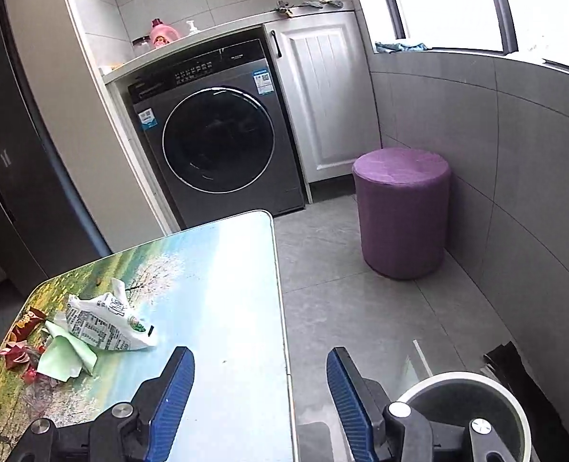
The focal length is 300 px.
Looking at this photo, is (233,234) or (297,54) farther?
(297,54)

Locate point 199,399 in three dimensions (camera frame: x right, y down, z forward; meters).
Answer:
(-0.074, 0.146, 0.219)

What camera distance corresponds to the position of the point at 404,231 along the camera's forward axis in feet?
2.648

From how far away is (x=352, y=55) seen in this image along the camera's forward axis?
3.638ft

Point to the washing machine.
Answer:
(218, 137)

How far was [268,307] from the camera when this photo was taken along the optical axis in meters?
0.298

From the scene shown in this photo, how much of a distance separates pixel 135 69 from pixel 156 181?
21.45 inches

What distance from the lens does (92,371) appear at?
26.0 centimetres

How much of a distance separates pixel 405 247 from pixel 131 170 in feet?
3.619

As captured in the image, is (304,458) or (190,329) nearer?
(190,329)

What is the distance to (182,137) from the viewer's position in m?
1.165

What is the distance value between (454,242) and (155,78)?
1.301 meters

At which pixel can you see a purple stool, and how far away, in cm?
(402, 209), 76.9 cm

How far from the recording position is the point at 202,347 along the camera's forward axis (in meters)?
0.270

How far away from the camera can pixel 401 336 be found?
0.726 m

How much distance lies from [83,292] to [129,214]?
909mm

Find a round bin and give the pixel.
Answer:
[500,404]

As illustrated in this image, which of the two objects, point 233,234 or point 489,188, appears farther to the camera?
point 489,188

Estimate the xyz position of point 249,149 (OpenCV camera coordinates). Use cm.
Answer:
(-14.5, -35.5, 123.3)

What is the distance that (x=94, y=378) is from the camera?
0.256 metres
